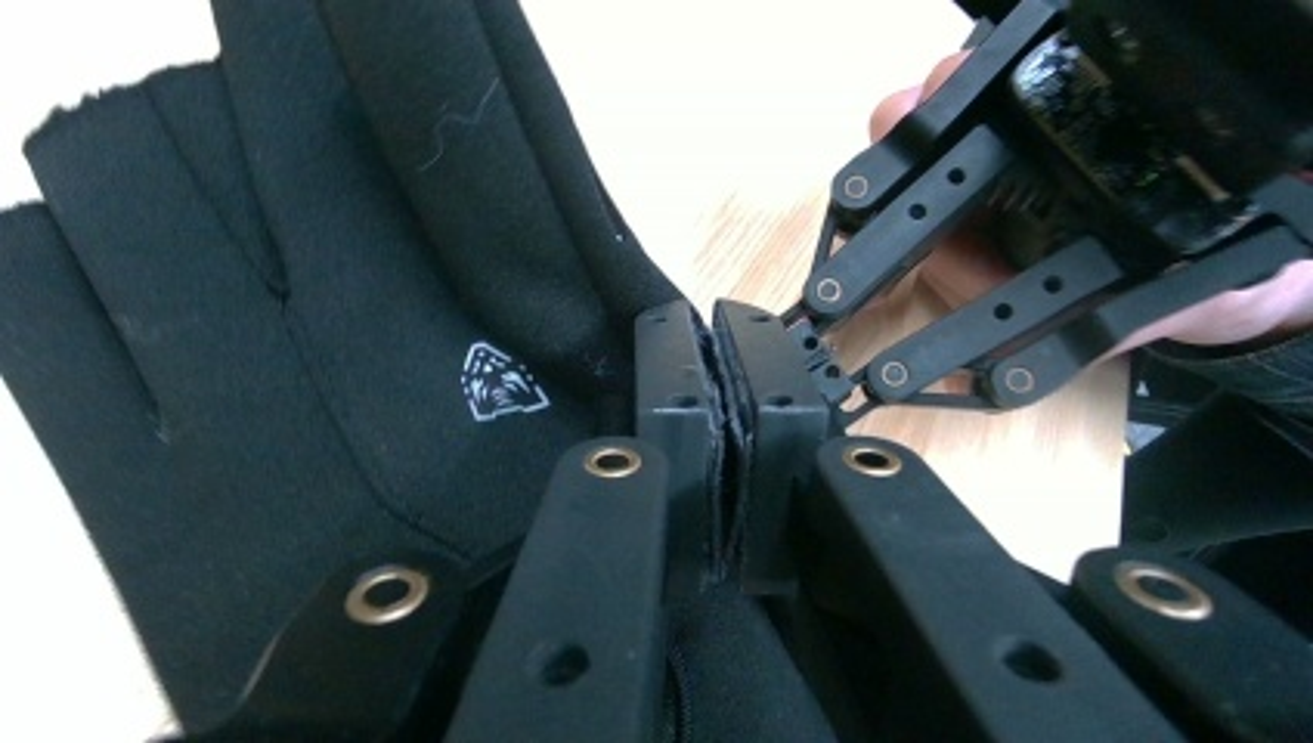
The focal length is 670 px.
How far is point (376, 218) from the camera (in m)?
0.142
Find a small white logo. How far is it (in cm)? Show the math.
Pixel: (500, 385)
Endpoints: (466, 390), (528, 369)
Span in pixels = √((528 - 466)² + (390 - 369)²) = 65 px
Real span ≈ 1.4 cm
Depth = focal length · real span / span in pixels = 670 · 1.4 / 65 = 14.4 cm
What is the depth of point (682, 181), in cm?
20.3
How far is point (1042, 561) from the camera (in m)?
0.201
